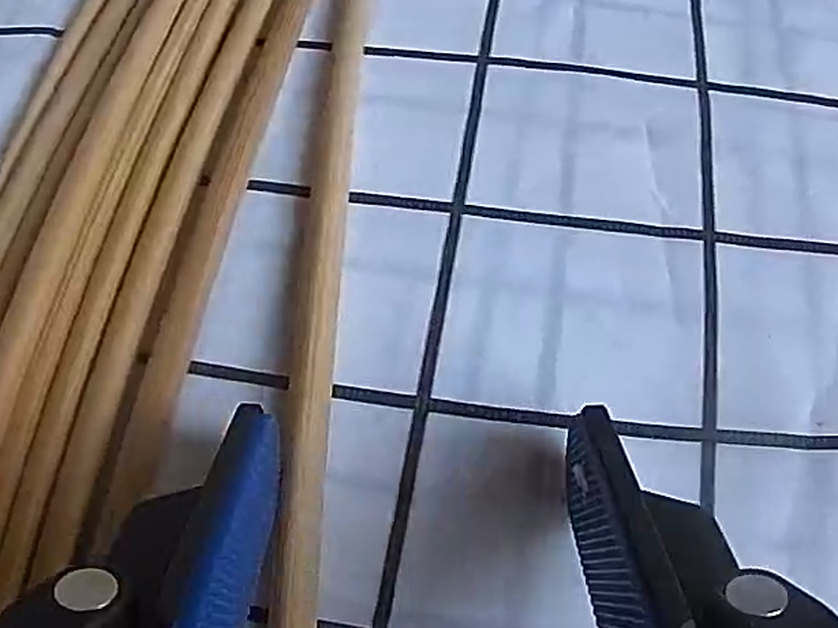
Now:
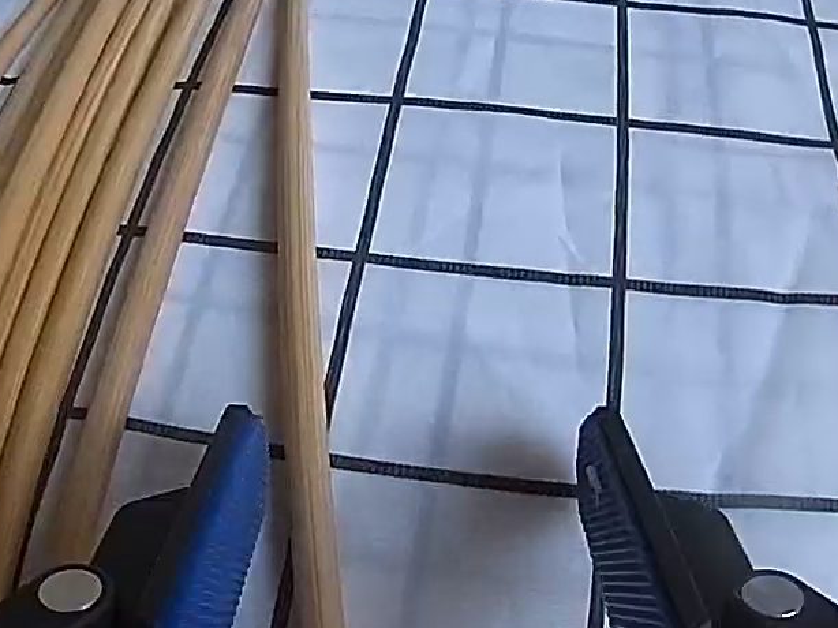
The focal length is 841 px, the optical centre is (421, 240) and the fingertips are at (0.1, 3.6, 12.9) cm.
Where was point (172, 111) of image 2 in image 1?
[244, 65]
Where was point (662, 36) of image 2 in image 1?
[733, 5]
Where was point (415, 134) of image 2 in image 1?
[504, 92]
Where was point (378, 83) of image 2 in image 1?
[463, 43]
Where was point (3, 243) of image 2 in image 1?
[83, 192]
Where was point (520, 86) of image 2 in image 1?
[602, 49]
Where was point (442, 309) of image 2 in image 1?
[541, 258]
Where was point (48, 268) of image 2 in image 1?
[129, 217]
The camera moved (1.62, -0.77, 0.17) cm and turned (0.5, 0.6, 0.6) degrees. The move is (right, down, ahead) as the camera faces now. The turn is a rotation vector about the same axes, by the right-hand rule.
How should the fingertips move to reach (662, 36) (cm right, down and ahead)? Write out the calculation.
Match in image 1: (733, 5)
Lens distortion: too large to triangulate
Estimated depth ≈ 18.3 cm
Right of the camera ≈ 5.5 cm
Down from the camera ≈ -4.7 cm
Offset = (right, down, depth) - fingertips = (5.5, -4.7, 18.3) - (0.1, 3.6, 12.9) = (5.4, -8.3, 5.4) cm
Would closing now pinch that exact spot? no
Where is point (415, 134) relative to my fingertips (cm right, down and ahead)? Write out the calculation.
Match in image 1: (504, 92)
Lens distortion: small
Corrected for the turn = (504, 92) rotated by (-0.5, -0.6, -0.6) degrees = (493, 99)
Parallax in x = 493 - 415 = 78 px
Pixels from centre = 493 - 421 = 72 px
Depth = (focal length · move right - pixels from centre · move ahead) / parallax = (841 · 1.62 - 72 · 0.17) / 78 = (1362.42 - 12.24) / 78 = 1350.18 / 78 = 17.3 cm
Right of the camera = (x - centre x) · depth / focal length = (415 - 421) · 17.3 / 841 = -0.1 cm
Down from the camera = (y - centre y) · depth / focal length = (134 - 240) · 17.3 / 841 = -2.2 cm
Offset = (right, down, depth) - fingertips = (-0.1, -2.2, 17.3) - (0.1, 3.6, 12.9) = (-0.2, -5.8, 4.4) cm
Would closing now pinch that exact spot? no
